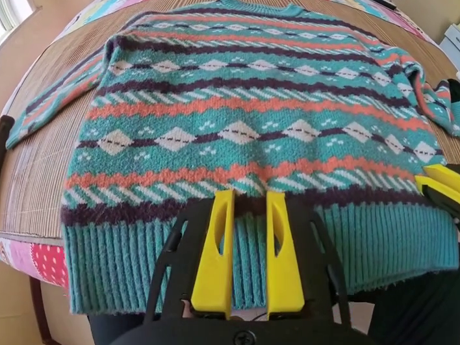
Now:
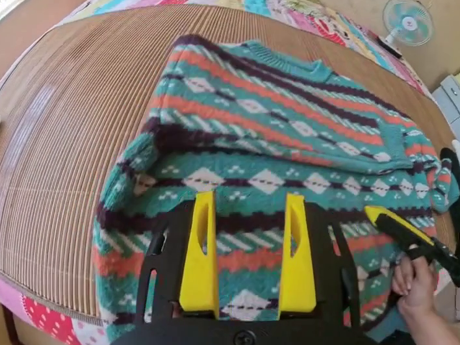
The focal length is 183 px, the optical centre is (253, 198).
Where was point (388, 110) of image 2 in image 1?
[366, 35]
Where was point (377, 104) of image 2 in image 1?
[351, 30]
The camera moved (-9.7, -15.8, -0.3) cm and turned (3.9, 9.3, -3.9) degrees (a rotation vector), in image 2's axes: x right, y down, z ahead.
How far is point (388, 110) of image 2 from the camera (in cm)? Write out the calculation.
Same point in image 1: (366, 35)
Lens distortion: too large to triangulate
Depth ≈ 42.5 cm
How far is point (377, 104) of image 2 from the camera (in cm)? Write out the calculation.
Same point in image 1: (351, 30)
Lens distortion: too large to triangulate
Depth ≈ 40.4 cm
